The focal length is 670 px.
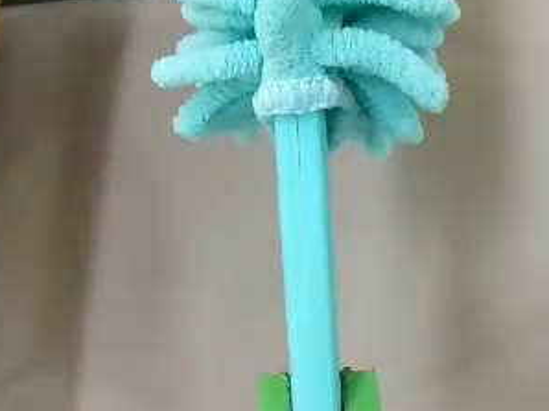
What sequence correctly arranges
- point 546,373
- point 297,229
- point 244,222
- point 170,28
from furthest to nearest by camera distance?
1. point 170,28
2. point 244,222
3. point 546,373
4. point 297,229

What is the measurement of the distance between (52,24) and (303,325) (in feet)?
1.518

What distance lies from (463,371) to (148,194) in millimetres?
242

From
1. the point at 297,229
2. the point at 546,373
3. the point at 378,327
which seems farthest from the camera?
the point at 378,327

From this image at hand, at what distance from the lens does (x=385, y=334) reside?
15.69 inches

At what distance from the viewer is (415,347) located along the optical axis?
392 millimetres

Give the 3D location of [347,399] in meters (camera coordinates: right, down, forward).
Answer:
(0.015, 0.039, 0.132)

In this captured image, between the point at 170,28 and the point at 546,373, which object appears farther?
the point at 170,28

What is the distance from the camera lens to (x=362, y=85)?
0.408 feet

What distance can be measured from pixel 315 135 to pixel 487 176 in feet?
0.969

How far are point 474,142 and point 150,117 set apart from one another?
0.225m

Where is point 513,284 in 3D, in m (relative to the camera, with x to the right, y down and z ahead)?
(0.141, 0.046, 0.377)

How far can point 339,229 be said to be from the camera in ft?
1.364

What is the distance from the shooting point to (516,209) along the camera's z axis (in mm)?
382

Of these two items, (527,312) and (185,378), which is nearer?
(527,312)

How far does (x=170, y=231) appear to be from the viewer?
1.489ft

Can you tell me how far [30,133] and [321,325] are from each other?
440 millimetres

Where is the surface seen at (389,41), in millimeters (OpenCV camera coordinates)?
(21, -30, 118)

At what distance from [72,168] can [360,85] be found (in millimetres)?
400

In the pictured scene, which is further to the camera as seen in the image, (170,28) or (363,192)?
(170,28)

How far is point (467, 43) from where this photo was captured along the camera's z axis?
40.3 cm

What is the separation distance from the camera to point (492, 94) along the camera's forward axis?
394 millimetres

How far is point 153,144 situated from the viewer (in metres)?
0.466
